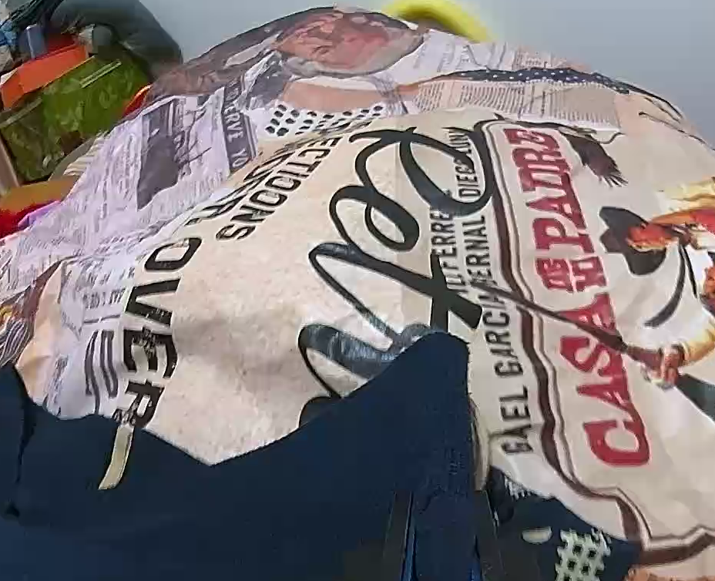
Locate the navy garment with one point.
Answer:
(139, 555)

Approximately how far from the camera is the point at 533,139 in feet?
1.012

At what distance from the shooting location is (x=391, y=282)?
0.720 feet

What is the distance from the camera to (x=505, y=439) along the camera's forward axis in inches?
6.76

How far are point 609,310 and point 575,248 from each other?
0.043 metres

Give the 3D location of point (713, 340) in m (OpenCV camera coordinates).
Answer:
(0.184, 0.019, 0.195)

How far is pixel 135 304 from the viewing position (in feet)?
0.840

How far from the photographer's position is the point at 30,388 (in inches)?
12.44

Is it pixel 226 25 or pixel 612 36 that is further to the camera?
pixel 226 25

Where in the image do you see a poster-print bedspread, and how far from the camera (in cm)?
[585,324], 21.8 cm

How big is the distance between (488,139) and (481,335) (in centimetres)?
16.9

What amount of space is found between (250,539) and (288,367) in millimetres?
80

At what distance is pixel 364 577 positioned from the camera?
0.079m

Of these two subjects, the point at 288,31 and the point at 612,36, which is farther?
the point at 612,36

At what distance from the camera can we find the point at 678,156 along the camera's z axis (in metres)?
0.298

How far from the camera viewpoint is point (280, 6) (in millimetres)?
1237

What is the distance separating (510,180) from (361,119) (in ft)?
0.664

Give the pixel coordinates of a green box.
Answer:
[62,108]

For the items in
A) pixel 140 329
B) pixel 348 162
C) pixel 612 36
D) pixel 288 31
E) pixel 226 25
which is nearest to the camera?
pixel 140 329

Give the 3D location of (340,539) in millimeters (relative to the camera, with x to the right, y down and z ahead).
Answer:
(-8, 83, 143)
